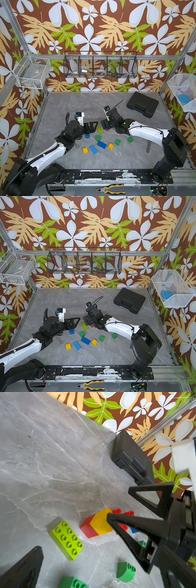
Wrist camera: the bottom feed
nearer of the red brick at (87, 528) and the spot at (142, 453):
The red brick at (87, 528)
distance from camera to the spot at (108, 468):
0.446 metres
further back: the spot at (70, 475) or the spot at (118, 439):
The spot at (118, 439)
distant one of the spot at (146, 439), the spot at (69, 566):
The spot at (146, 439)
